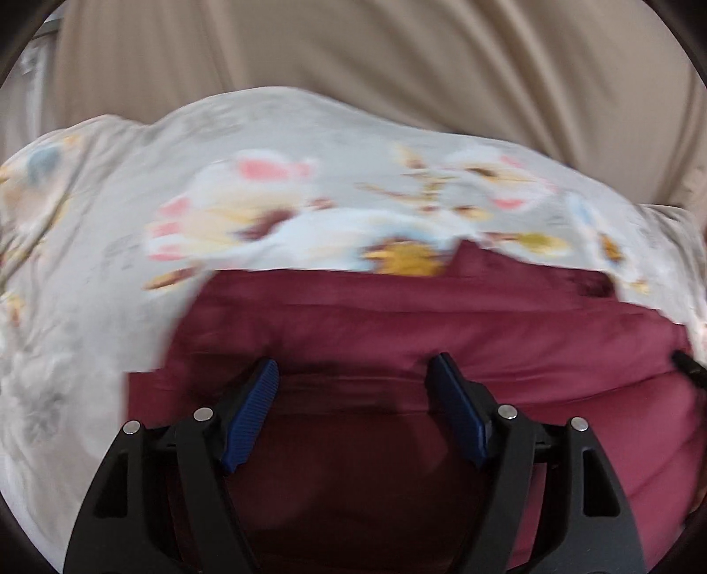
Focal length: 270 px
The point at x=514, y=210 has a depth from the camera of 25.3 centimetres.
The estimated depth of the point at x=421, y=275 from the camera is 21.3 centimetres.
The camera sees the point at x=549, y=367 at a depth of 11.3 centimetres.
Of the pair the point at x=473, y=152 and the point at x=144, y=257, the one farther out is the point at x=473, y=152.
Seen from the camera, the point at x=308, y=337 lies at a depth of 12.4 centimetres.
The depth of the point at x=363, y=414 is 11.2 centimetres.
